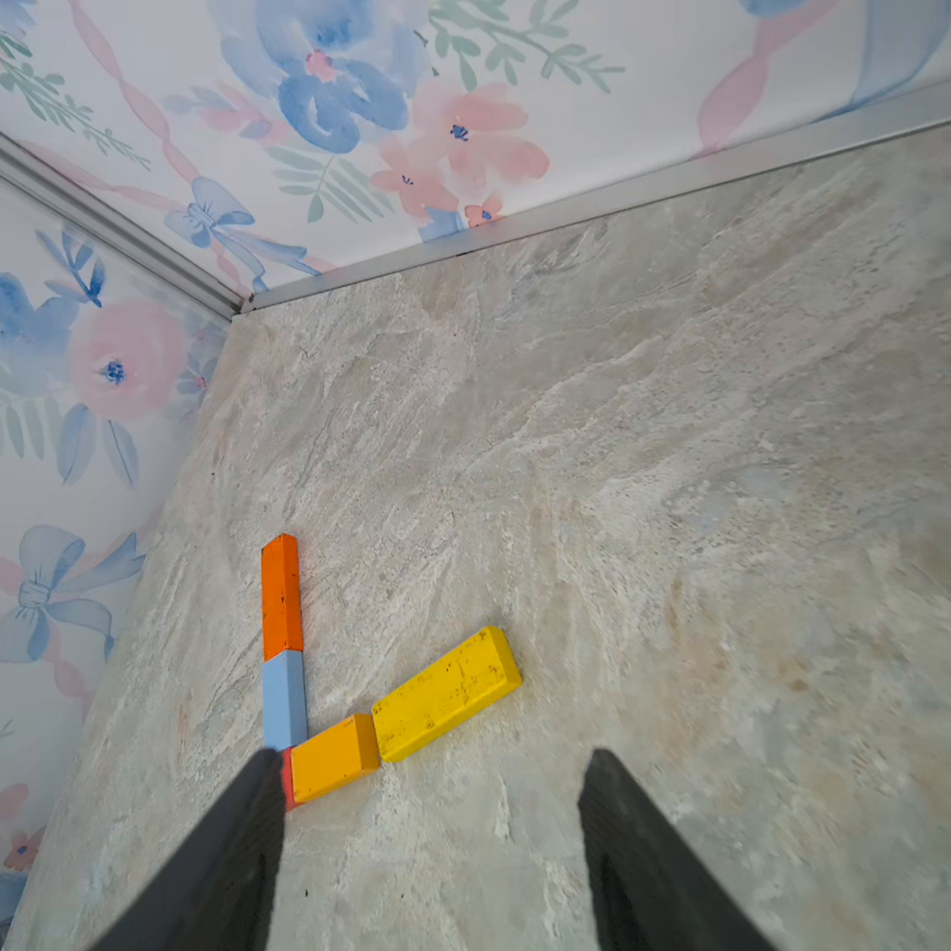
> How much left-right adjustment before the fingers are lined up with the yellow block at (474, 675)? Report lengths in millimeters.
Right 17 millimeters.
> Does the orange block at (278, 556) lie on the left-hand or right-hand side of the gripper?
Left.
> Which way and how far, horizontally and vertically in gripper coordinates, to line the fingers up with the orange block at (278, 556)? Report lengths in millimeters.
Left 128 millimeters, then down 153 millimeters.
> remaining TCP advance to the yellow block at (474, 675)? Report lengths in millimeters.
140 millimeters.
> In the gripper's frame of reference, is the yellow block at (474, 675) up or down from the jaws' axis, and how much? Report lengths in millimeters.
Down 120 millimeters.
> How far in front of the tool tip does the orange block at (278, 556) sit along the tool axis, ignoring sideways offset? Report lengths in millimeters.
285 millimeters.
